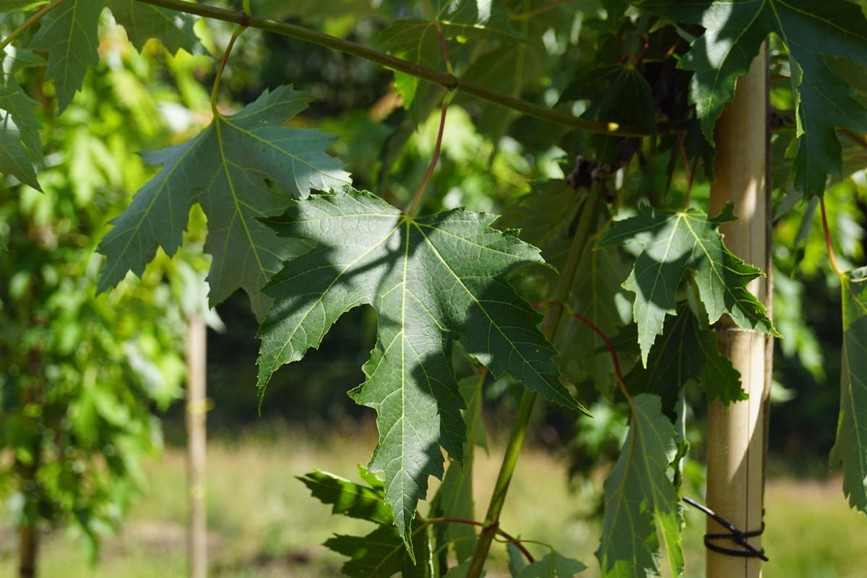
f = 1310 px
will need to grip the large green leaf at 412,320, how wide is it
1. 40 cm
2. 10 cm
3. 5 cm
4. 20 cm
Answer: 2
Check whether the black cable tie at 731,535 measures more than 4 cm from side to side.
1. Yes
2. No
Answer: 2
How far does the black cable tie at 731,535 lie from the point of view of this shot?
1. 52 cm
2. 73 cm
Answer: 1
